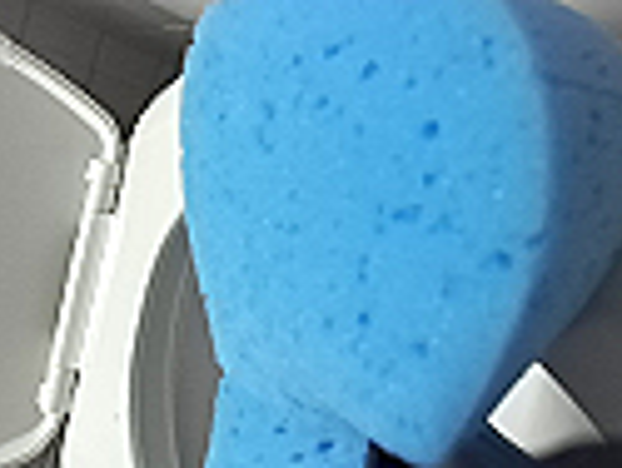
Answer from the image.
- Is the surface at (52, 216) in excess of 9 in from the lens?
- yes
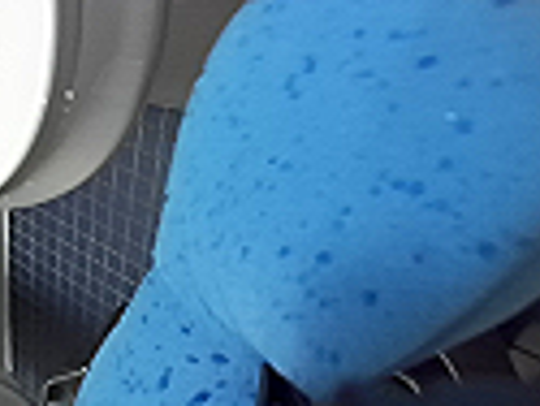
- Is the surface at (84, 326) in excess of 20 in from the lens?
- yes
